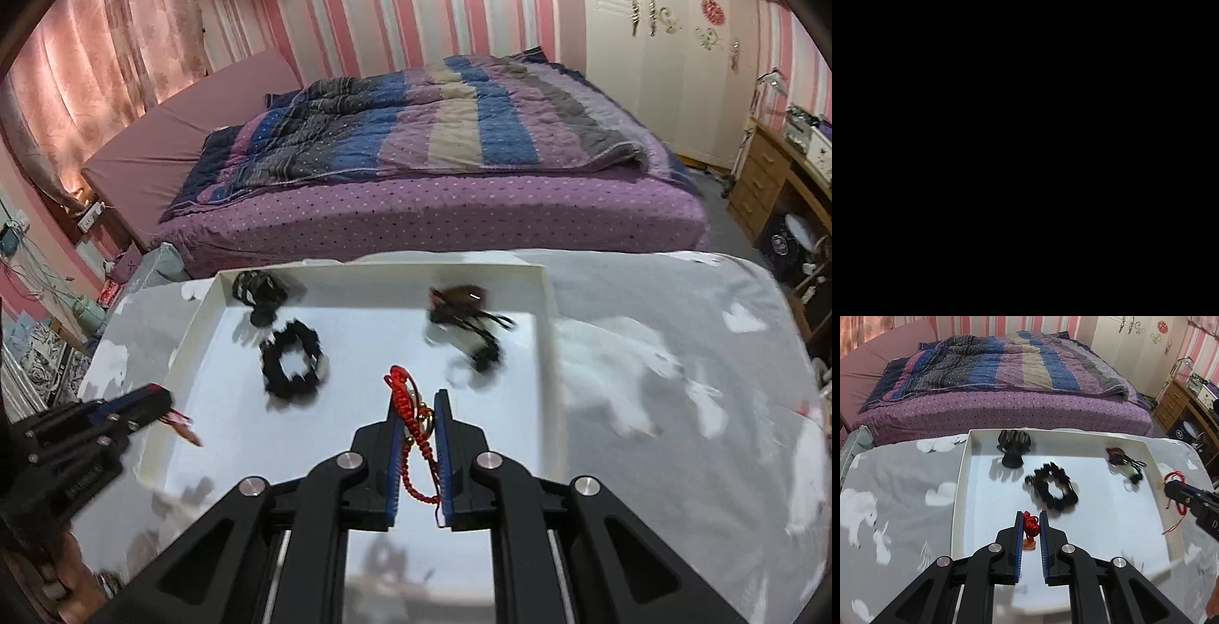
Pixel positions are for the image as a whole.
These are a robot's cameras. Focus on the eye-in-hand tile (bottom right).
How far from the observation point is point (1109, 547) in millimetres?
193

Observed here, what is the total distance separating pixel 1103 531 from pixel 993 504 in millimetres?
157

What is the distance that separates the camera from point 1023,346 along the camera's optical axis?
1.209 m

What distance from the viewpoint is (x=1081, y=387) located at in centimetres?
86.9

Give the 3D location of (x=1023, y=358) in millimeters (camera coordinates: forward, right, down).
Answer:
(1068, -44, -854)

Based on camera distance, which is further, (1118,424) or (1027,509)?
(1118,424)

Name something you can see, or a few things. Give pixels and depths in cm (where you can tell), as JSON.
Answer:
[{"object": "black beaded bracelet", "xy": [1055, 488]}, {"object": "amber pendant", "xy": [1031, 529], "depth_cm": 11.7}, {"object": "dark corded ornament", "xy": [1123, 460], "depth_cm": 26.2}, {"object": "shallow white tray", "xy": [961, 493], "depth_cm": 19.5}, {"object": "grey printed blanket", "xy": [896, 506], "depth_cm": 18.9}]

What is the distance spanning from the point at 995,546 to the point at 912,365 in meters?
1.506

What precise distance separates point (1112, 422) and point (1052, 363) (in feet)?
2.024

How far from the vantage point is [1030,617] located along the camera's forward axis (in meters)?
0.137

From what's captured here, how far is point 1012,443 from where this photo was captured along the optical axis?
22.1 cm

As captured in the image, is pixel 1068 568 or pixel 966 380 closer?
pixel 1068 568

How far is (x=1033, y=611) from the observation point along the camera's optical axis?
14.1cm

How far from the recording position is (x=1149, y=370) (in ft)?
5.811

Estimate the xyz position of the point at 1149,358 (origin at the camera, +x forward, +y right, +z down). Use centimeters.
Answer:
(160.5, 179.1, -170.6)

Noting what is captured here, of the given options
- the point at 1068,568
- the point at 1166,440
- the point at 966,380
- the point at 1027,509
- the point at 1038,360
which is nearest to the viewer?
the point at 1068,568

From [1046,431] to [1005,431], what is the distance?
0.210 feet

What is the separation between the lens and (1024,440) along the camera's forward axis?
228 mm
